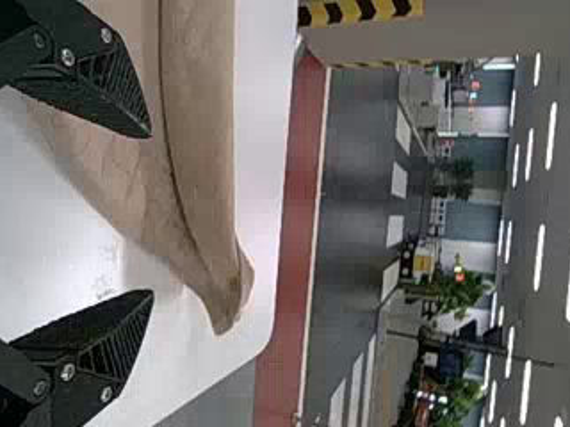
Input: Is point [385, 399] in excess of 10 metres from the lens? Yes or no?
Output: No
Input: Checking: how far is the towel at [202, 161] from my camera right now? Reply in plain English.
Output: Roughly 0.35 metres from the viewpoint.
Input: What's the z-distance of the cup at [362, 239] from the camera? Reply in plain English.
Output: I can't tell, because I don't see any cup.
Input: What's the range from the camera to point [25, 146]? Reply in plain English.
Output: 0.27 metres.
